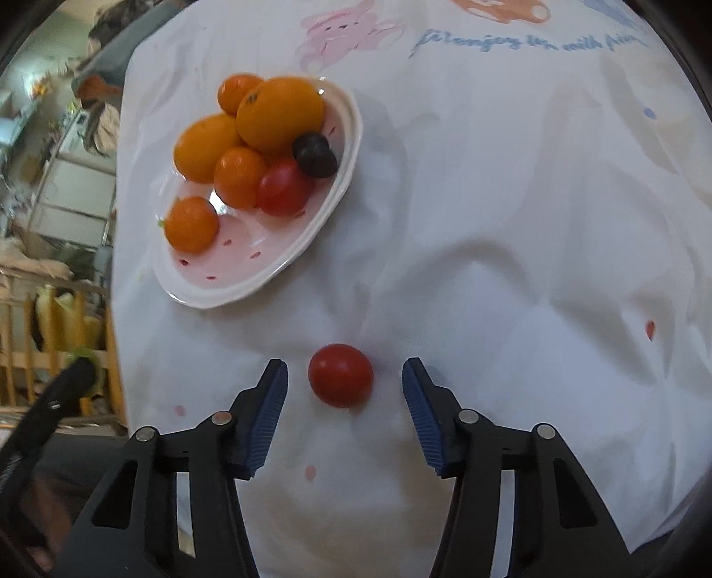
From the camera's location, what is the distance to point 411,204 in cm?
12.6

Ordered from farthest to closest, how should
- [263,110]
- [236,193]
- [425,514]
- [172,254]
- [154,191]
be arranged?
[154,191]
[172,254]
[236,193]
[263,110]
[425,514]

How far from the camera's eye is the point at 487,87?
0.111m

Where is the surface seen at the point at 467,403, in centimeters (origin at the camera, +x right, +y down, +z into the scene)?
(5.4, 4.8, 10.7)

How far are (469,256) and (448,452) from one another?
8.3 centimetres

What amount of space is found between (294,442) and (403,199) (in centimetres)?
14.7

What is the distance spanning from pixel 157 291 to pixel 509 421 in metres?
0.264

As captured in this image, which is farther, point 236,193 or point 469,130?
point 236,193

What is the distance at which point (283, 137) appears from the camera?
0.490ft

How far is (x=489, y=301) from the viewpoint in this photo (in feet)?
0.359

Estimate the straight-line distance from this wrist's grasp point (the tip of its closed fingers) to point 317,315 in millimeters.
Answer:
36

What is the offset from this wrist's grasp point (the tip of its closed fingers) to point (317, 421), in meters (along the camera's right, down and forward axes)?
(-0.016, 0.032, 0.009)

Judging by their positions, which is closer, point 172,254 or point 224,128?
point 224,128

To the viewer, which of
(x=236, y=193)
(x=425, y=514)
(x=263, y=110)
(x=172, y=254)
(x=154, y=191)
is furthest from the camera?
(x=154, y=191)

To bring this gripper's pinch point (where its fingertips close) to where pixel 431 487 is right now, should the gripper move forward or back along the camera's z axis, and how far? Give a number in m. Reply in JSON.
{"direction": "back", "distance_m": 0.027}

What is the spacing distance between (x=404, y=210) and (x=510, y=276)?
0.199 ft

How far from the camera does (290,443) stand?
5.61 inches

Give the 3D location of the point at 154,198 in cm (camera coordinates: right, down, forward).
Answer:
(-20.2, -10.2, 22.3)

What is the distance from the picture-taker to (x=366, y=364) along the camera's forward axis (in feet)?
0.409

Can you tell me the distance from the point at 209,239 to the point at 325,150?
10.9 cm

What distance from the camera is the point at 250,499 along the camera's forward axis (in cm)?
14.3

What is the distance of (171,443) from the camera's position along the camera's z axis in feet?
0.199

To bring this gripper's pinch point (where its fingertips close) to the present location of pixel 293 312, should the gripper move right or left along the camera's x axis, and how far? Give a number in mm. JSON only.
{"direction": "left", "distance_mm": 31}

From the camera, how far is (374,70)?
5.93 inches

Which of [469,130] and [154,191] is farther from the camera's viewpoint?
[154,191]

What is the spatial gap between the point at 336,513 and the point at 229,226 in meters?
0.207

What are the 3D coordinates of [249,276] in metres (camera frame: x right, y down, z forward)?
(-0.058, -0.012, 0.157)
